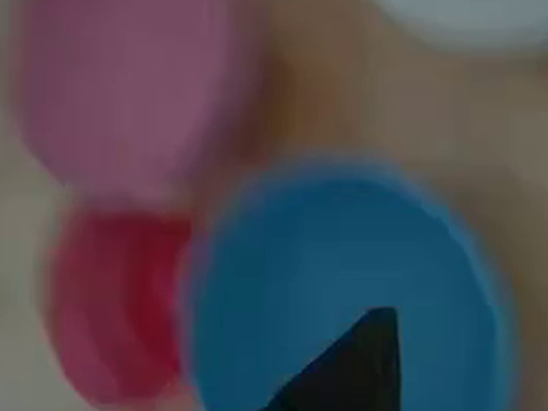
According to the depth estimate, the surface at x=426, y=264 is 303 millimetres from the camera.
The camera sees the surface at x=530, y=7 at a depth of 280 millimetres.
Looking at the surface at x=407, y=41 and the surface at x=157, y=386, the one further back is the surface at x=157, y=386.
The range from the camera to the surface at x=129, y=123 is 398 millimetres.
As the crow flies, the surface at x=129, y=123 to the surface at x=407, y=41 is 164 millimetres.
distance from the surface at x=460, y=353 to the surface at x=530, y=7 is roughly 154 millimetres
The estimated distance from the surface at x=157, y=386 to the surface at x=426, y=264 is 186 millimetres.
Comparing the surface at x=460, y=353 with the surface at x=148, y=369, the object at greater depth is the surface at x=148, y=369.
